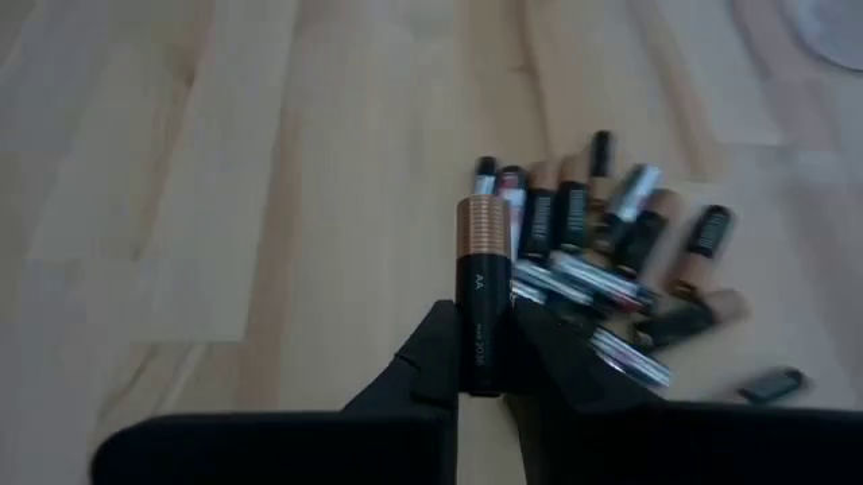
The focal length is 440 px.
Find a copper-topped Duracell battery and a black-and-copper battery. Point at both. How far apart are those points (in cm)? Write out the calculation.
Copper-topped Duracell battery: at (693, 268), depth ≈ 19.2 cm
Black-and-copper battery: at (483, 264), depth ≈ 10.2 cm
Offset in the image plane ≈ 10.3 cm
Depth offset = 19.2 - 10.2 = 9.0 cm
Straight-line distance = sqrt(offset in the image plane^2 + depth offset^2) = sqrt(10.3^2 + 9.0^2) = 13.7 cm
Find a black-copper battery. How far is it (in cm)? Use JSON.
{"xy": [661, 210], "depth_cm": 20.0}
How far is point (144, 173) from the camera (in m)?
0.199
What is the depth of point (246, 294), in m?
0.178
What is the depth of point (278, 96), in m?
0.224
